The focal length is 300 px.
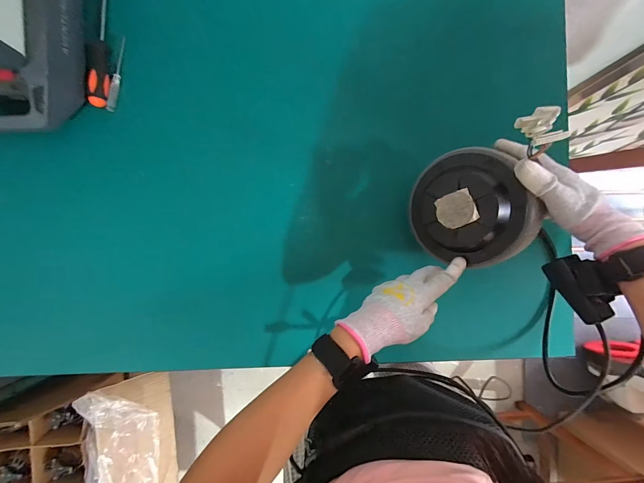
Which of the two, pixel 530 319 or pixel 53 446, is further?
pixel 53 446

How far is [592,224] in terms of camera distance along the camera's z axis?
300mm

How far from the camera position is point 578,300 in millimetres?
305

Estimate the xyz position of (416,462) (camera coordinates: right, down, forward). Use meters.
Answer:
(0.091, 0.213, 0.295)

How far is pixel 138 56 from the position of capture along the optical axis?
45.5cm

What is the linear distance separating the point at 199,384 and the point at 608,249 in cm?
125.7

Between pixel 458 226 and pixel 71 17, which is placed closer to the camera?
pixel 458 226

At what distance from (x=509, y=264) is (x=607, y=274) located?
0.22 meters

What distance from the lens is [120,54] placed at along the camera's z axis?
44.9 cm

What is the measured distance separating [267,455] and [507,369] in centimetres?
129.6

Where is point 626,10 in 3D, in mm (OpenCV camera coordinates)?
(569, -431, 570)

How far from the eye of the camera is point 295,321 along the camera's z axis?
460mm

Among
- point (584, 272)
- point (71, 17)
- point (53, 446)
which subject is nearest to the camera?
point (584, 272)

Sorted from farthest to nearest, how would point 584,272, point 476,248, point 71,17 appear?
1. point 71,17
2. point 476,248
3. point 584,272

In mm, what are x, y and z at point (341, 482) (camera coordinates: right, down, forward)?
(19, 238, 301)

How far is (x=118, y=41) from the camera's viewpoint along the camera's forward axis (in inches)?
17.57

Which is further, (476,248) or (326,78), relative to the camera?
(326,78)

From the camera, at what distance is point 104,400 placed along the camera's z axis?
2.566 feet

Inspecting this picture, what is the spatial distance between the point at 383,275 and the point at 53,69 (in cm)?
52.1

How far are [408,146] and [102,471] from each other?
104.0 centimetres

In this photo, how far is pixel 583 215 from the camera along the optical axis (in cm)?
30.4

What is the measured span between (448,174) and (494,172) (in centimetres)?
5.0

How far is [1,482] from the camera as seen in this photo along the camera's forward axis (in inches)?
30.57
